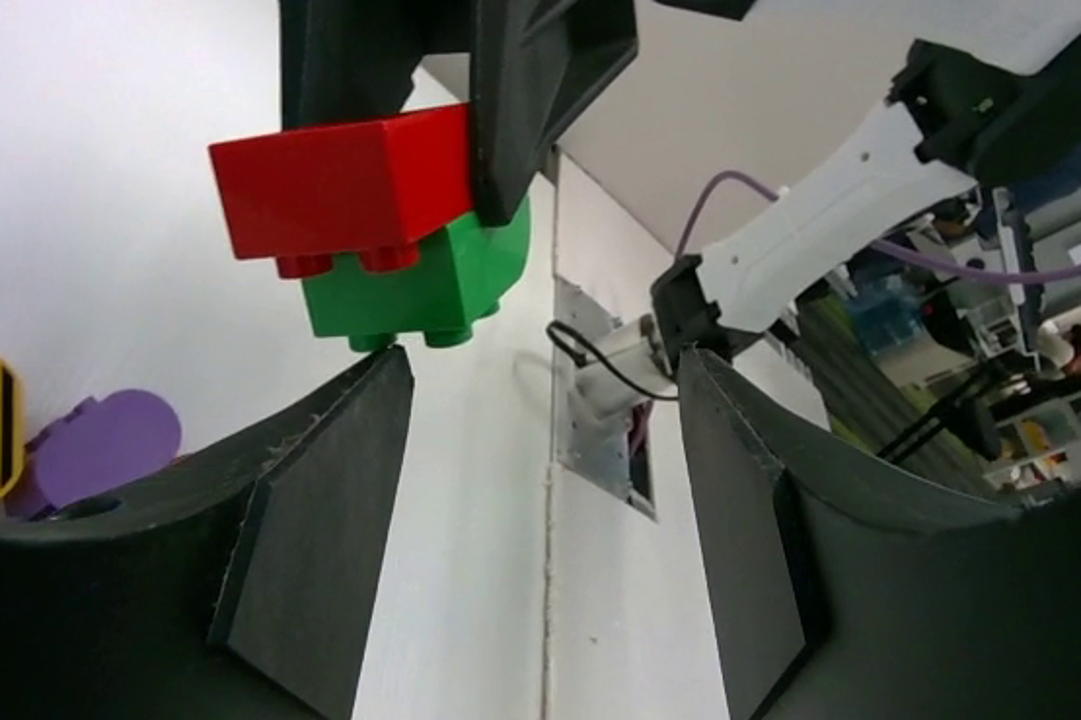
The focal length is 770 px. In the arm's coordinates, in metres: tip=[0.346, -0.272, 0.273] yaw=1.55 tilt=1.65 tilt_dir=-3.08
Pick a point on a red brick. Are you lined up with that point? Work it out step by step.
Red brick: at (343, 183)
Where the gripper would land if it went straight down: (25, 701)
Offset right in the image ≈ -0.053 m, ignoring height (the point only appears right of the landing spot because of the viewpoint)
Offset up in the image ≈ -0.001 m
Image right, in the arm's axes = (cos(yaw), sin(yaw)) = (cos(1.55), sin(1.55)) = (0.021, 1.000)
Image up, in the arm's axes = (-sin(yaw), cos(yaw)) = (-1.000, 0.021)
Move = offset right × image right + offset up × image up = -0.053 × (0.021, 1.000) + (-0.001) × (-1.000, 0.021) = (0.000, -0.053) m
Goal = tip + move = (0.346, -0.272) + (0.000, -0.053) = (0.346, -0.325) m
Length of the move = √(0.000² + (-0.053)²) = 0.053 m
Lined up (within 0.02 m)? 0.053 ≥ 0.02, so no
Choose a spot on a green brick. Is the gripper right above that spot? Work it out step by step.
Green brick: at (427, 281)
Where the gripper would land if it went straight down: (25, 701)
Offset right in the image ≈ -0.030 m, ignoring height (the point only appears right of the landing spot because of the viewpoint)
Offset up in the image ≈ 0.000 m
Image right, in the arm's axes = (cos(yaw), sin(yaw)) = (cos(1.55), sin(1.55)) = (0.021, 1.000)
Image up, in the arm's axes = (-sin(yaw), cos(yaw)) = (-1.000, 0.021)
Move = offset right × image right + offset up × image up = -0.030 × (0.021, 1.000) + 0.000 × (-1.000, 0.021) = (-0.001, -0.030) m
Goal = tip + move = (0.346, -0.272) + (-0.001, -0.030) = (0.345, -0.302) m
Length of the move = √((-0.001)² + (-0.030)²) = 0.030 m
Lined up (within 0.02 m)? 0.030 ≥ 0.02, so no
